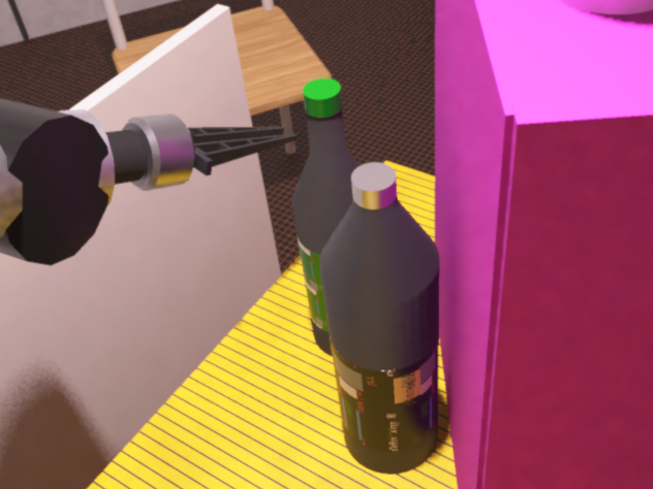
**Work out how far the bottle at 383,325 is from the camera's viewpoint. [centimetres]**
56.6 centimeters

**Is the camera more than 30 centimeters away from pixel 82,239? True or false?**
True

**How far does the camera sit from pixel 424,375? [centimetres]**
62.6 centimeters

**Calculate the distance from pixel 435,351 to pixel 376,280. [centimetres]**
11.4 centimeters

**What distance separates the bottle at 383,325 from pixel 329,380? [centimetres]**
24.2 centimeters

